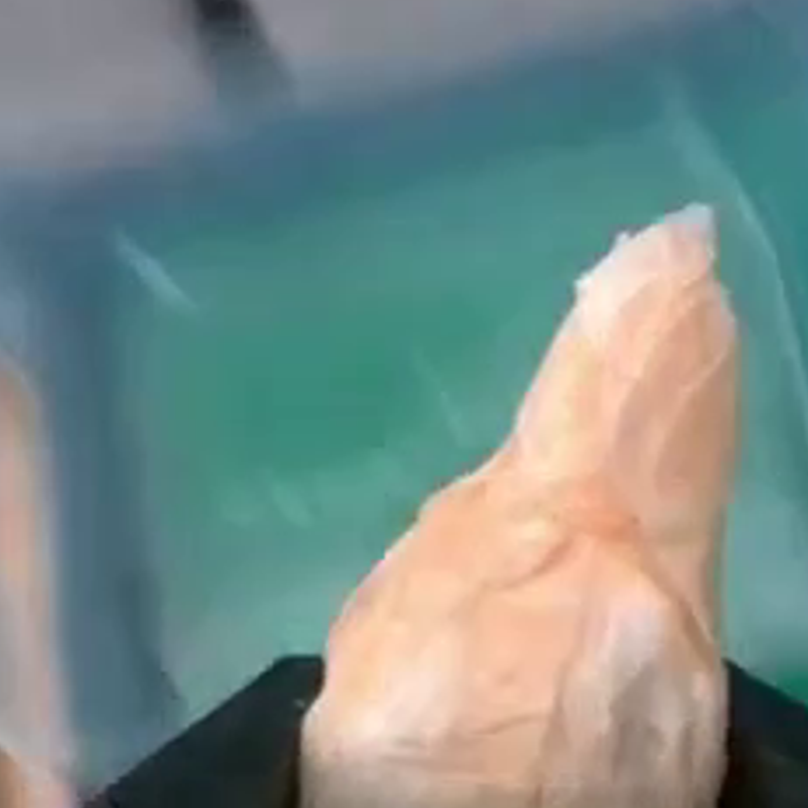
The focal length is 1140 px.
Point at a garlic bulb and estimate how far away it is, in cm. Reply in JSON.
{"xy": [512, 743], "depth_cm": 8.3}
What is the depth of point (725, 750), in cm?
8.9
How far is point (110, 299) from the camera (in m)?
0.322
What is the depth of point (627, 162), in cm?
30.1
